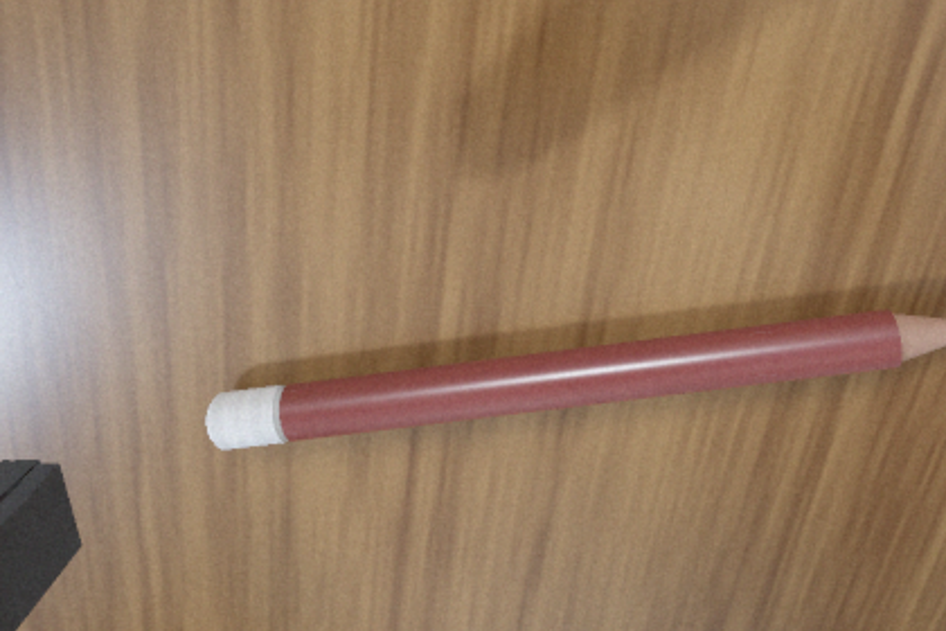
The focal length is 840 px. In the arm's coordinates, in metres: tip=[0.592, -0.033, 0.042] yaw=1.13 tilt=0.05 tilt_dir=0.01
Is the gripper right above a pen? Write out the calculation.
Pen: at (579, 377)
Spot straight below the gripper: (580, 309)
Gap right in the image ≈ 0.000 m
Gap up in the image ≈ -0.007 m
Image right, in the arm's axes = (cos(yaw), sin(yaw)) = (cos(1.13), sin(1.13)) = (0.427, 0.904)
Image up, in the arm's axes = (-sin(yaw), cos(yaw)) = (-0.904, 0.427)
Move = gap right × image right + gap up × image up = 0.000 × (0.427, 0.904) + (-0.007) × (-0.904, 0.427) = (0.006, -0.003) m
Goal = tip + move = (0.592, -0.033) + (0.006, -0.003) = (0.598, -0.036) m
Distance to move = √(0.006² + (-0.003)²) = 0.007 m
Lined up (within 0.02 m)? 0.007 < 0.02, so yes
